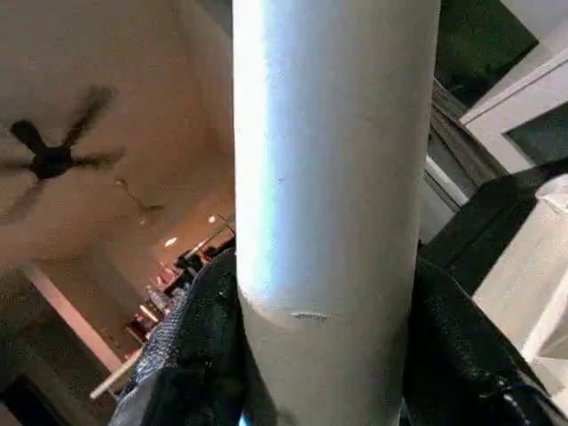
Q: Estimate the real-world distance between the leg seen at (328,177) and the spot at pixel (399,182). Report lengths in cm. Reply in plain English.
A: Estimated: 1.4 cm.
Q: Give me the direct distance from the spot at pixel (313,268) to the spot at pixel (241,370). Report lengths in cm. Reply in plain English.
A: They're about 3.0 cm apart.
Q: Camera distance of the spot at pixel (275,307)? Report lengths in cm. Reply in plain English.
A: It's about 7.0 cm away.
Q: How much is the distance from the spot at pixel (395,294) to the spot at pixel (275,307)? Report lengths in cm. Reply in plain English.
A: They're about 2.5 cm apart.
